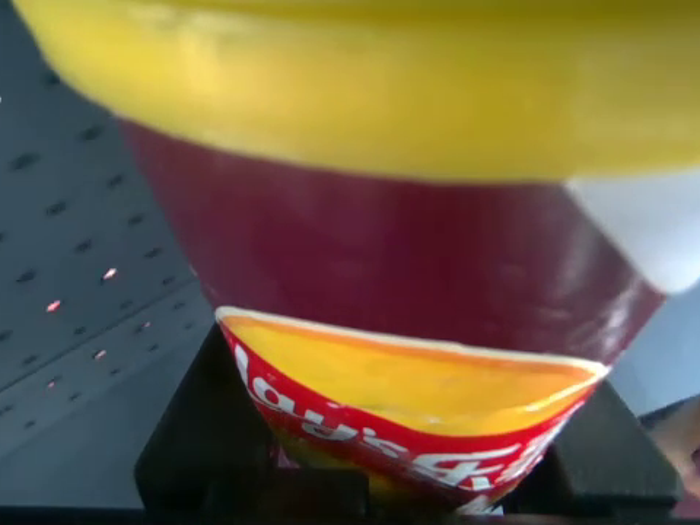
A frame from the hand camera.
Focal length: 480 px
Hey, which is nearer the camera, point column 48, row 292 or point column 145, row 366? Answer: point column 48, row 292
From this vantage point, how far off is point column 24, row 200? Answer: 175 mm
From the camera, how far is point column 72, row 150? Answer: 175 mm
